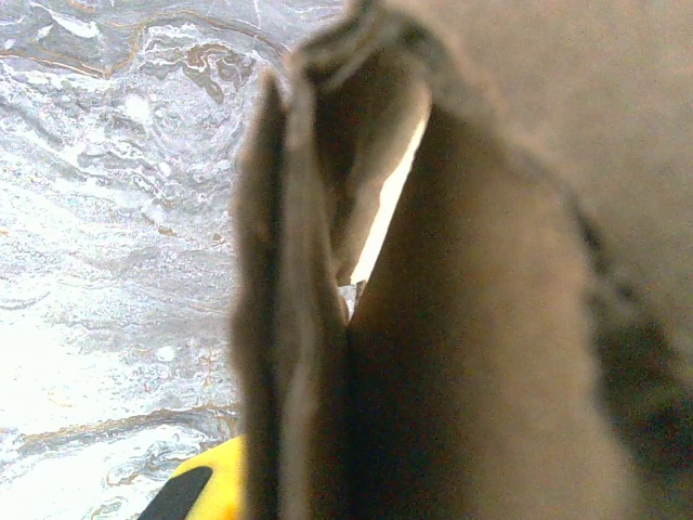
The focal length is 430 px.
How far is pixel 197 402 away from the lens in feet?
0.91

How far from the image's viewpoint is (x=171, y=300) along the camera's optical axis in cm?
28.4

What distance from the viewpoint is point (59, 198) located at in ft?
0.89

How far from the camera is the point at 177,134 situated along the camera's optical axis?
304 mm

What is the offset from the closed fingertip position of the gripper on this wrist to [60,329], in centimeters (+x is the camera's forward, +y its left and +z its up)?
(16.5, 18.0, -0.7)

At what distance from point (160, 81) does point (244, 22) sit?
3.44 inches

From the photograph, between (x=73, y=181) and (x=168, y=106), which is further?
(x=168, y=106)

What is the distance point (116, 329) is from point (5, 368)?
0.06 meters

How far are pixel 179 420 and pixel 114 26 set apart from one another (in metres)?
0.28

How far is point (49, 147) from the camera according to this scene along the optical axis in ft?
0.90

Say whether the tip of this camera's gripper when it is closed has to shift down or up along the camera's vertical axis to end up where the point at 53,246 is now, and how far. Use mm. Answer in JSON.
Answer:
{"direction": "up", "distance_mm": 44}

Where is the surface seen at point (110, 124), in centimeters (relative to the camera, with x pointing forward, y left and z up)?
(29.0, 16.6, 9.4)

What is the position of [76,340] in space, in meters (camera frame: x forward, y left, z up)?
(0.260, 0.170, -0.049)

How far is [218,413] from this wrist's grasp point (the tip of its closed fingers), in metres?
0.22

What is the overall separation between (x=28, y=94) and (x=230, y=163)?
0.13 metres

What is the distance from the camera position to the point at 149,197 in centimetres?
29.0

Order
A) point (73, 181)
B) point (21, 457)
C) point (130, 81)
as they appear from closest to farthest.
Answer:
point (21, 457)
point (73, 181)
point (130, 81)

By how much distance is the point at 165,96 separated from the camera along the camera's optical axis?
0.31 meters

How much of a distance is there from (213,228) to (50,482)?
17.9cm

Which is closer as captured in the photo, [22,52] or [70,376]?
[70,376]

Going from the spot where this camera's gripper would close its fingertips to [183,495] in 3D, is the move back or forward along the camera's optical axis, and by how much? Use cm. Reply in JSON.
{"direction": "back", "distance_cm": 3.6}

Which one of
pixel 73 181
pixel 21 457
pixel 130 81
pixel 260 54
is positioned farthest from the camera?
pixel 260 54

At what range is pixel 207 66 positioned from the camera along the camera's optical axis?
32.2 centimetres

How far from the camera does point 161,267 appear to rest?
0.935 ft

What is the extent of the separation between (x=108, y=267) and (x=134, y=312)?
34 mm

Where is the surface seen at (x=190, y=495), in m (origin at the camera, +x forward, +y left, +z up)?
(0.057, 0.022, -0.032)

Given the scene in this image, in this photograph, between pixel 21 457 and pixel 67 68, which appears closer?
pixel 21 457
